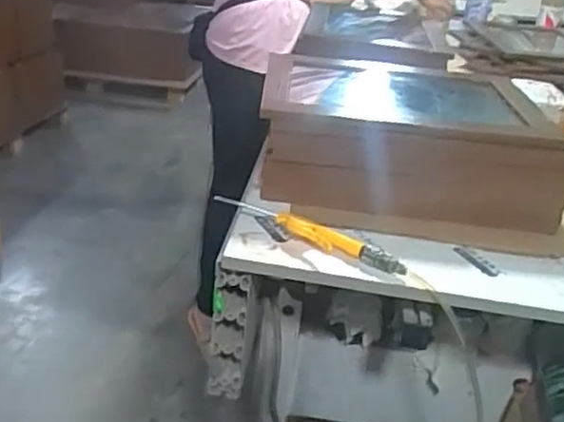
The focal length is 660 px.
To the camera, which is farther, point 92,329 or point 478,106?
point 92,329

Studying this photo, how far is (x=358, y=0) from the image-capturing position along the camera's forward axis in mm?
1956

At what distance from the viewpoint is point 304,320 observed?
1.302 meters

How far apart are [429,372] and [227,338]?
49.4cm

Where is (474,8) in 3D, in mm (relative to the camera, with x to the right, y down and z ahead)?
(651, -687, 2221)

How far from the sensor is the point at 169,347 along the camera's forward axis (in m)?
2.156

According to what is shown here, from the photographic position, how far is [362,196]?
1.041 meters

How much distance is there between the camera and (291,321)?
1.308 metres

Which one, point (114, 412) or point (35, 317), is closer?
point (114, 412)

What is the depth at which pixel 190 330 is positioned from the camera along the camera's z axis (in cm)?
210.4

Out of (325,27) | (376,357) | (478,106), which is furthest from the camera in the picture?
(325,27)

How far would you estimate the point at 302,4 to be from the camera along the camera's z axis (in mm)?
1847

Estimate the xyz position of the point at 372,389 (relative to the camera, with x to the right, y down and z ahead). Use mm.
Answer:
(182, 360, 1353)

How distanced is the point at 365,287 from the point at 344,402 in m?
0.565

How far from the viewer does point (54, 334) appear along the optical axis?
7.283 feet

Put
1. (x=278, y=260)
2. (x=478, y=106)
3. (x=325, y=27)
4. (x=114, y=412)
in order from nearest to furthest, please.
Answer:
(x=278, y=260)
(x=478, y=106)
(x=325, y=27)
(x=114, y=412)

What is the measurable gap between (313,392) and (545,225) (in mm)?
603

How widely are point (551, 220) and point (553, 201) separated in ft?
0.102

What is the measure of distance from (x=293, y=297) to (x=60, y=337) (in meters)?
1.216

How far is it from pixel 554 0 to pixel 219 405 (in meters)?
1.739

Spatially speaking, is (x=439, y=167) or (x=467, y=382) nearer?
(x=439, y=167)

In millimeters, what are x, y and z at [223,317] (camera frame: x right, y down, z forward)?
(-86, 156, 977)

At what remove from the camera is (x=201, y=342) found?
206.8 centimetres
